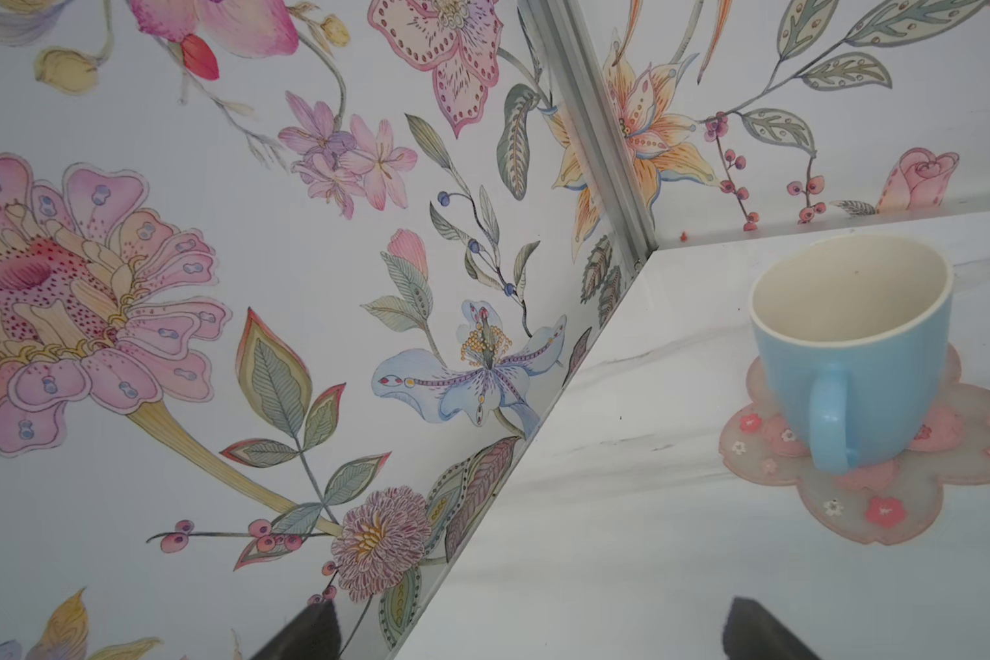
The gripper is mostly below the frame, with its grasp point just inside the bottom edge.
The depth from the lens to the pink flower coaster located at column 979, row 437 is 238 millimeters.
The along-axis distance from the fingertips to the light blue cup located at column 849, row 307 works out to 179 millimeters.
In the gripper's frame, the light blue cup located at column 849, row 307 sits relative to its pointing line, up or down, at 10 millimeters up.
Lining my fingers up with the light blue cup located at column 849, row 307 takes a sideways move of 185 millimeters to the right.
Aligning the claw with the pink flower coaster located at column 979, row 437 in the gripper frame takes 246 millimeters to the right and 46 millimeters down.
